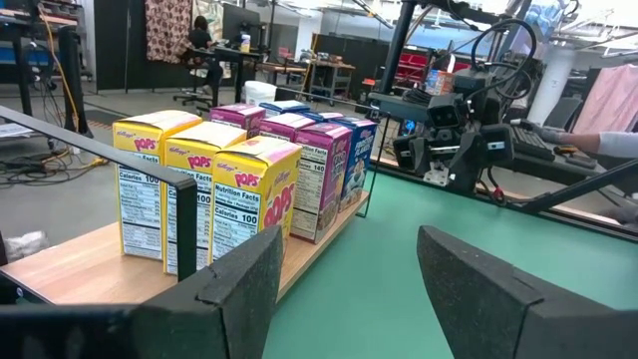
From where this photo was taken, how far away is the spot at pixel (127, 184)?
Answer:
It's roughly 27.5 cm from the lens.
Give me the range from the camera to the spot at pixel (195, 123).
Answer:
The spot at pixel (195, 123) sits about 29.8 cm away.
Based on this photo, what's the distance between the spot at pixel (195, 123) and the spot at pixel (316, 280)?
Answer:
Close to 21.5 cm.
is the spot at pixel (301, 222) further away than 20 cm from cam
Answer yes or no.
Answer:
yes
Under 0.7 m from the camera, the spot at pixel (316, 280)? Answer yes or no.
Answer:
yes
